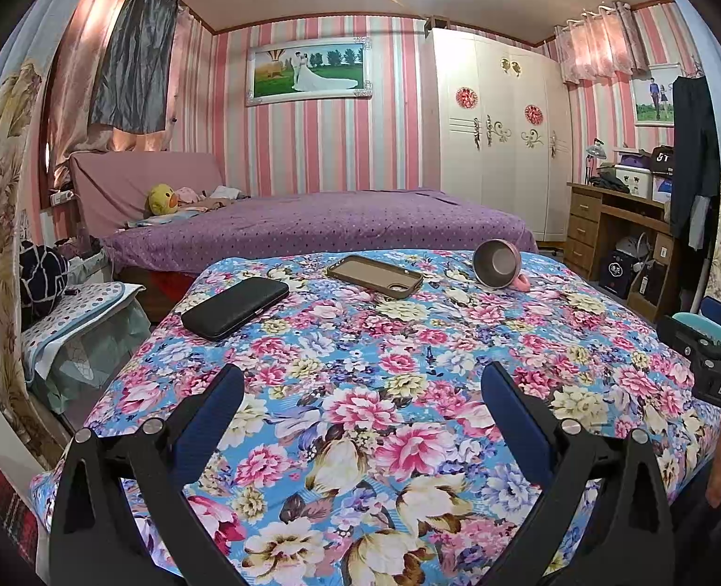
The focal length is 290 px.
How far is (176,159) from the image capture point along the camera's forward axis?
1.890 m

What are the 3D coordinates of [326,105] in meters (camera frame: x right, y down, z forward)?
(-0.357, -1.937, 2.529)

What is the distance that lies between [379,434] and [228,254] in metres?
1.078

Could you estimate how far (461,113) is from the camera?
2.087m

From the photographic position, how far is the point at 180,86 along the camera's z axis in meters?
1.764

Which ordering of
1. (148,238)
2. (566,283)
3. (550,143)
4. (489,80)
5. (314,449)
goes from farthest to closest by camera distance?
1. (550,143)
2. (489,80)
3. (148,238)
4. (566,283)
5. (314,449)

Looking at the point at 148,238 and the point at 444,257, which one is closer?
the point at 444,257

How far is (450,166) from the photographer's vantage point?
7.471 feet

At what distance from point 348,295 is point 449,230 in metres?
0.807

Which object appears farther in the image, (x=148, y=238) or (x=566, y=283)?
(x=148, y=238)

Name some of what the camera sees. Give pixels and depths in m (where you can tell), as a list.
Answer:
- covered side table [81, 324]
- black case [235, 308]: 0.353 m
- purple bed [314, 221]: 1.116 m
- floral cloth [361, 362]: 0.282 m
- pink mug [498, 264]: 0.435 m
- brown phone case [375, 275]: 0.472 m

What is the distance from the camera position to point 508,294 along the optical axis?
1.346ft

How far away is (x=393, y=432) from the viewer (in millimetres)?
187

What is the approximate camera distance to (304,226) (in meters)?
1.083

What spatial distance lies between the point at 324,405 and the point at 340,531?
4.33 inches

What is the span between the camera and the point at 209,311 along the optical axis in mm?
341

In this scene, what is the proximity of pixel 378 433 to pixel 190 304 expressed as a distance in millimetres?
333

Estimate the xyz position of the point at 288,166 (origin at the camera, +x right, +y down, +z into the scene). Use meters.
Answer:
(-0.761, -1.325, 2.776)
